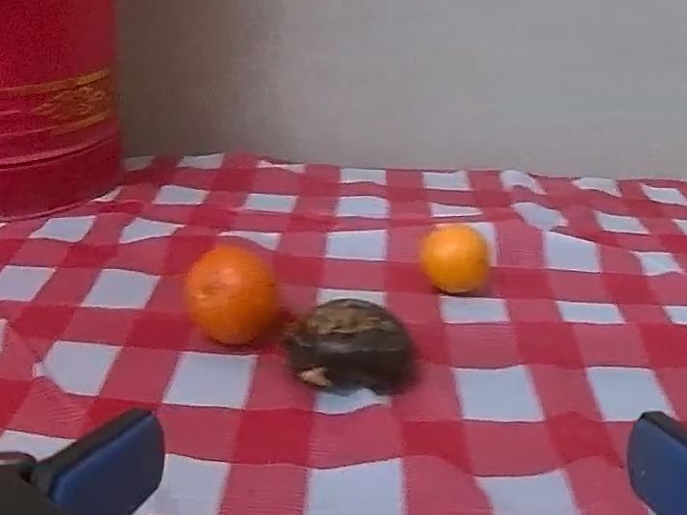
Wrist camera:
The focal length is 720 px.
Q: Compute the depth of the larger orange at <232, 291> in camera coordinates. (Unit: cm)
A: 26.9
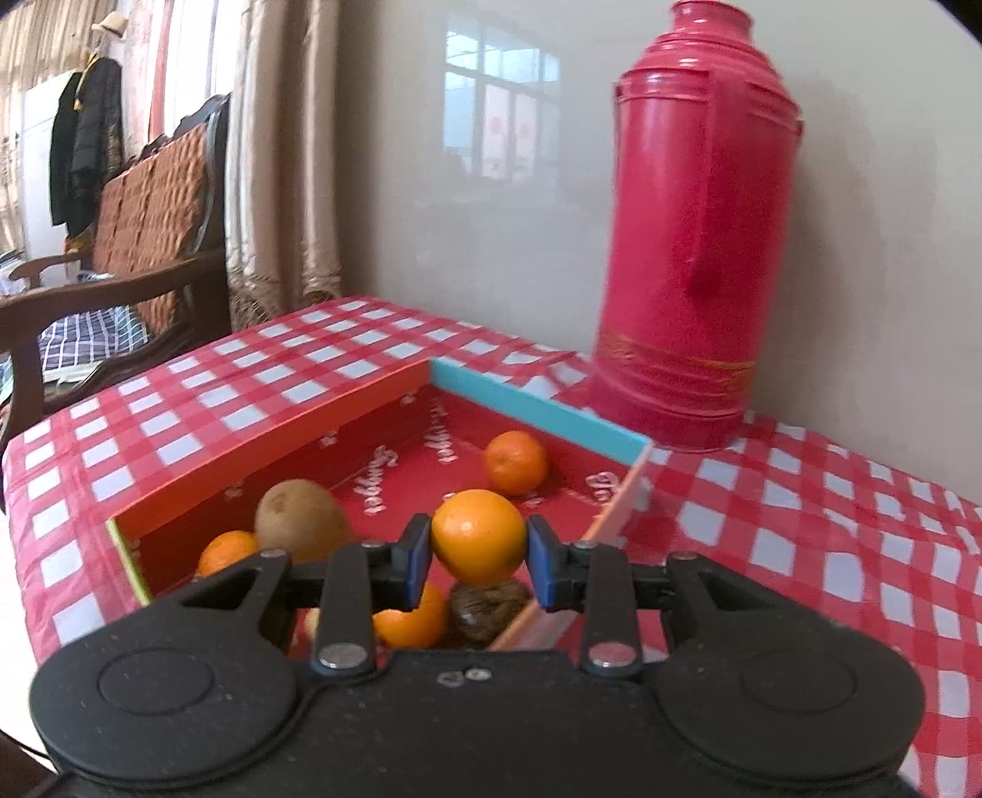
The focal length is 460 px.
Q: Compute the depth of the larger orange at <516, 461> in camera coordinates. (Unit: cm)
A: 26.7
